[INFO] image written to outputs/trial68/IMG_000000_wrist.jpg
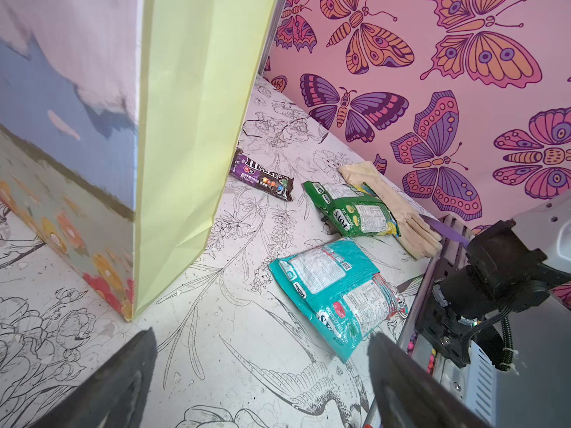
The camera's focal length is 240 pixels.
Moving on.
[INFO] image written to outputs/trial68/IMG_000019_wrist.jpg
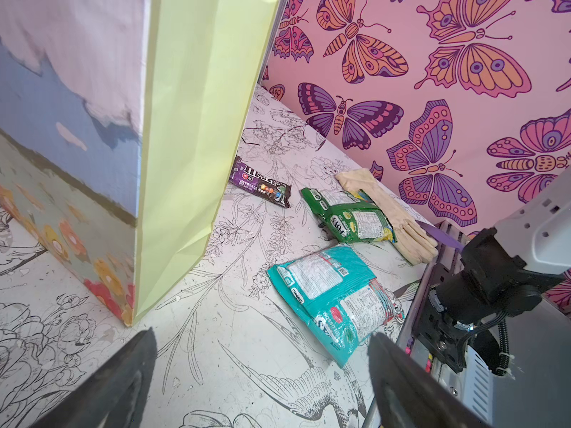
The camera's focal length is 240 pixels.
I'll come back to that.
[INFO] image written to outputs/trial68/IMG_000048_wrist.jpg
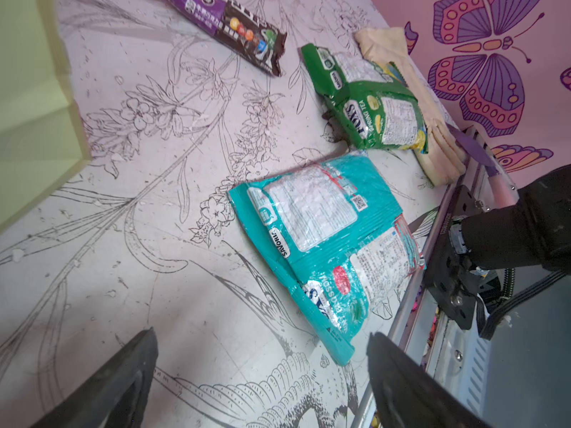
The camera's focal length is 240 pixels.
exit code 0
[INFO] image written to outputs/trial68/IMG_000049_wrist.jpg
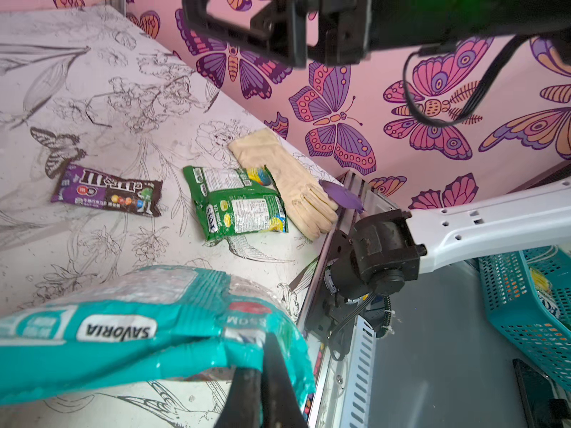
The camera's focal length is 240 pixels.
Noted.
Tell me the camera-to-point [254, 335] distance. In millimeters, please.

84 mm

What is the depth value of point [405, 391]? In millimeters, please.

376 mm

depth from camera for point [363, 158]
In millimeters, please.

608 mm

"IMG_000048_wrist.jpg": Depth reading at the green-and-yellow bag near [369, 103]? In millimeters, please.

258 mm

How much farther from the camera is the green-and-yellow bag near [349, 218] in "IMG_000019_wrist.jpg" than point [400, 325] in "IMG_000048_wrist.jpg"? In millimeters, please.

190 mm

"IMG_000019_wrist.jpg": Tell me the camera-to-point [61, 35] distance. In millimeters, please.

85 mm

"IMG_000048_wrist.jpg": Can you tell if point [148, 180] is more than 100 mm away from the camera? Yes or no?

yes

